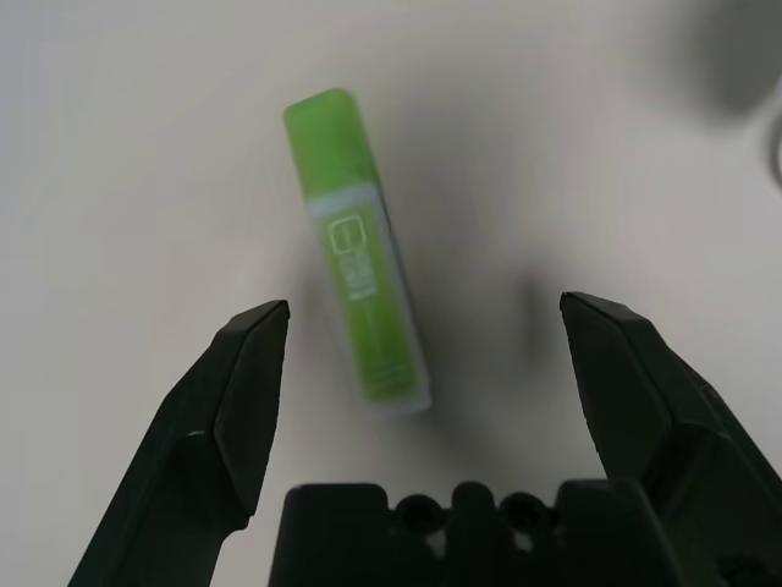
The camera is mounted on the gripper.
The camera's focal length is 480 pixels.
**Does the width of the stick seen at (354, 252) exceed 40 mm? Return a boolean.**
False

